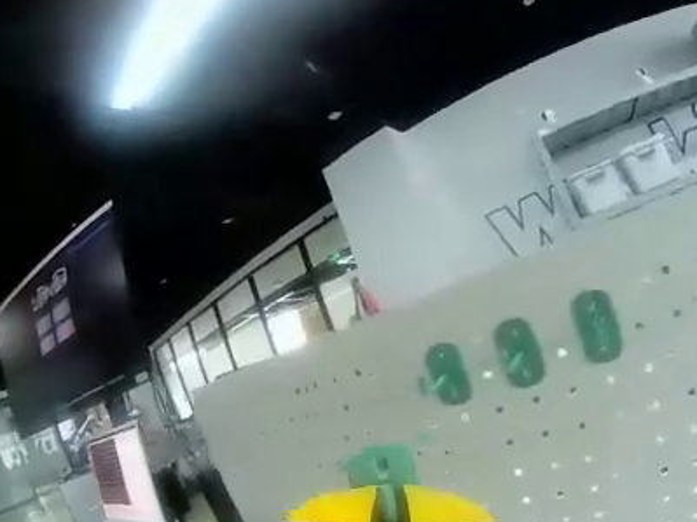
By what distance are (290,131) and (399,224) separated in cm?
112.3

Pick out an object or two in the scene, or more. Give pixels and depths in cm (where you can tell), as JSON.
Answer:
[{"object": "green hook assembly", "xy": [381, 465]}, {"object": "pegboard", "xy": [641, 409], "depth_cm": 15.6}]

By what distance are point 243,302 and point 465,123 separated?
3.94 metres

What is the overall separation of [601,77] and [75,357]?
3164 millimetres

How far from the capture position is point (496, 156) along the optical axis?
2553mm

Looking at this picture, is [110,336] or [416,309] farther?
[110,336]

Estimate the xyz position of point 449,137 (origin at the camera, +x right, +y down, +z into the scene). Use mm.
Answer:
(781, -1013, 2774)

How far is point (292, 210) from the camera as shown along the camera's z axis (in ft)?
13.18

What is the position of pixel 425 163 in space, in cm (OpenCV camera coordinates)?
(60.7, -80.8, 290.2)

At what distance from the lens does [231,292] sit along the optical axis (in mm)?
5451

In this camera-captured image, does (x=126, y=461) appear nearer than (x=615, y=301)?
No

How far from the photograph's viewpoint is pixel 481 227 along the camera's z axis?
2.65 metres

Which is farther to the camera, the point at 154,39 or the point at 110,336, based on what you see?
the point at 154,39

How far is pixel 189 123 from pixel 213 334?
170.18 inches

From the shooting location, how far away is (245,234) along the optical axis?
4161 millimetres

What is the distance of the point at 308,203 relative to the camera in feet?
12.95

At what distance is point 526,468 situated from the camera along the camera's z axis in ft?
0.66

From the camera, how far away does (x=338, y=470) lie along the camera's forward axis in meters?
0.30
